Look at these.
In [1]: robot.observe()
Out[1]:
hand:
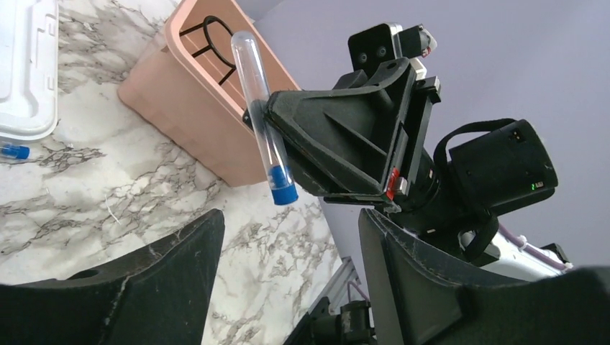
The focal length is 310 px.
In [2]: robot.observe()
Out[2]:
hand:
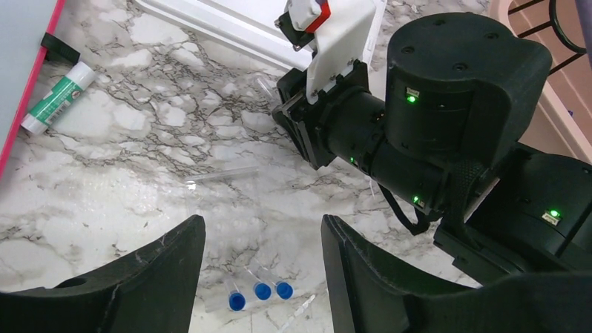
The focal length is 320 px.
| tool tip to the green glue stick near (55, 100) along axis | 17 cm |
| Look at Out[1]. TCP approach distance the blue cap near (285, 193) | 1 cm |
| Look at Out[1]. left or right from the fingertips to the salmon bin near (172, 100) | left |
